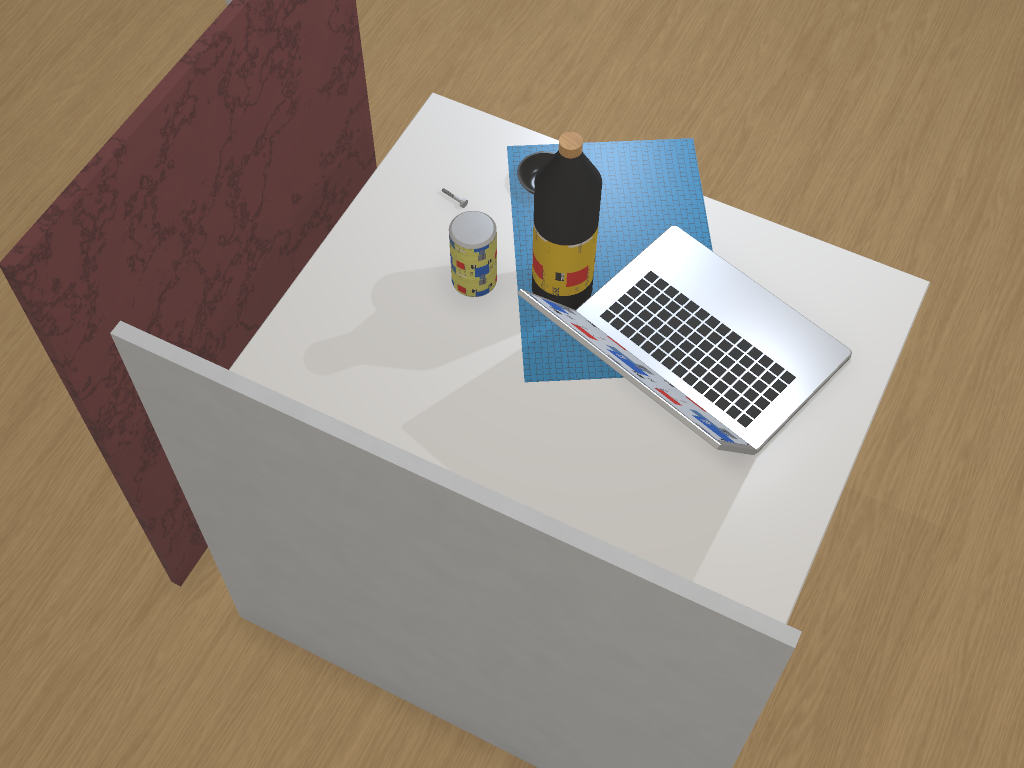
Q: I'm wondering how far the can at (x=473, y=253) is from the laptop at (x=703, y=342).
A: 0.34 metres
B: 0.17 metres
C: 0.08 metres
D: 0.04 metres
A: A
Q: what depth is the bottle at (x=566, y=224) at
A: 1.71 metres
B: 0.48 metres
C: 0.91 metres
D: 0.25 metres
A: A
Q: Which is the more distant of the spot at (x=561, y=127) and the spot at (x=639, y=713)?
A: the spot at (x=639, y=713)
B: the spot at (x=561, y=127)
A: B
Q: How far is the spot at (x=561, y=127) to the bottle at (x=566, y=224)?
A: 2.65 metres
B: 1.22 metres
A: B
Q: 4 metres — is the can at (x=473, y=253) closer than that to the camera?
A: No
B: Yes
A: B
